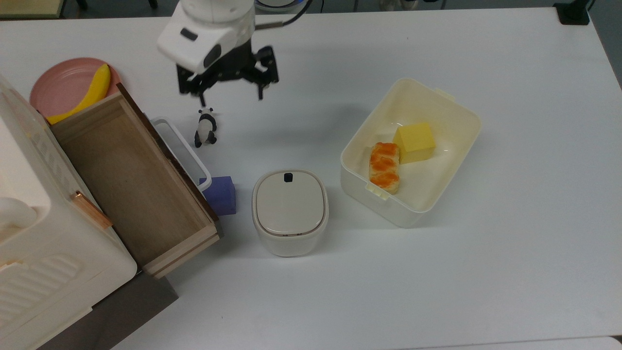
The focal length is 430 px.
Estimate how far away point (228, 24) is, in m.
0.502
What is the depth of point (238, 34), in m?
0.525
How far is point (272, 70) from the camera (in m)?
0.647
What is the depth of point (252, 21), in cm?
53.4
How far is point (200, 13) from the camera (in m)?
0.487
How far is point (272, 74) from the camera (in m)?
0.655
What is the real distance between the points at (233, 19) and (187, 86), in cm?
17.4
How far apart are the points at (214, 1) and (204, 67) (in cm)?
7.8
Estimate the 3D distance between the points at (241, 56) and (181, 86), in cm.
11.8
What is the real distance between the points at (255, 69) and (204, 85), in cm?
8.2
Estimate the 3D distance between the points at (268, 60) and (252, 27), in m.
0.087
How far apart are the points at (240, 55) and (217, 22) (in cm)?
7.9
